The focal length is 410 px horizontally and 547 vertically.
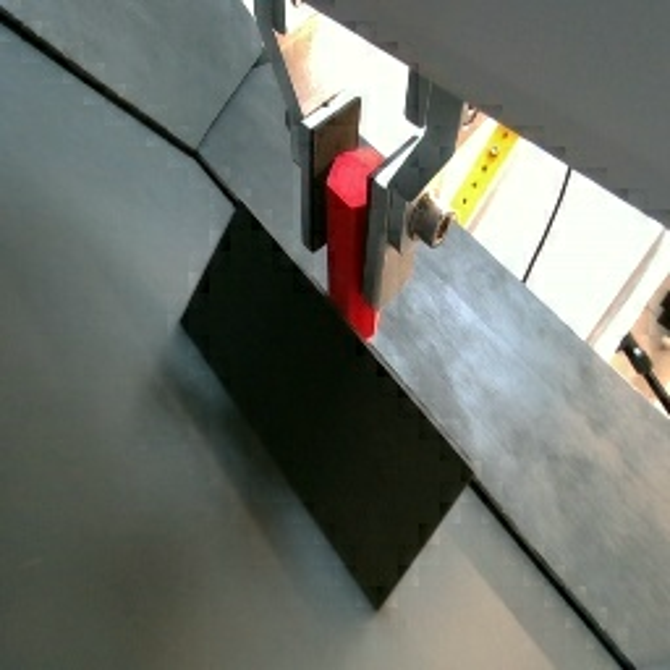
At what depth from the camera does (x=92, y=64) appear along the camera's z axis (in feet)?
1.181

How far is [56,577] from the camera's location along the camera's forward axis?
75mm

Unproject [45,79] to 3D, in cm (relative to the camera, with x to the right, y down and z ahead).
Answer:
(-19.7, -13.6, 28.4)

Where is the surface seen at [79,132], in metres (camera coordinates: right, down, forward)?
(-0.158, -0.099, 0.259)

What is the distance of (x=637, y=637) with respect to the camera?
0.302 m

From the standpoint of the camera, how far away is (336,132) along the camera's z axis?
0.433 ft

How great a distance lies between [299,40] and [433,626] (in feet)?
0.516

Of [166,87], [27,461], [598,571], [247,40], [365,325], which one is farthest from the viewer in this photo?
[247,40]

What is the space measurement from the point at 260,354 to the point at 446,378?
26.4 centimetres

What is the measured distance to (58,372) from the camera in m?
0.109

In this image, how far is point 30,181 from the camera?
17.0cm

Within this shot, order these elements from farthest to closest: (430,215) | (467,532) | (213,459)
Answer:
1. (467,532)
2. (213,459)
3. (430,215)

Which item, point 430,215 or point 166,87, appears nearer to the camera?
point 430,215

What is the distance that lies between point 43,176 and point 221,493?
14.3cm

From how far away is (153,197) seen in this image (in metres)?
0.273

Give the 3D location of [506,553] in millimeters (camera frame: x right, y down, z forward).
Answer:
(126, 114, 286)

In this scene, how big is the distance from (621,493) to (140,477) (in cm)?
39.9

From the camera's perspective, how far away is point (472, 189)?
21.05 inches

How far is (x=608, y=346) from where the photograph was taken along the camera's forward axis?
18.01 inches

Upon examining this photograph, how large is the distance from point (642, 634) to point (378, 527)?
29.8 centimetres

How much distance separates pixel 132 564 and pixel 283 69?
0.102 metres

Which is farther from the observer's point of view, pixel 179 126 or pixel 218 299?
pixel 179 126

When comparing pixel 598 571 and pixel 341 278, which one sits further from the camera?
pixel 598 571
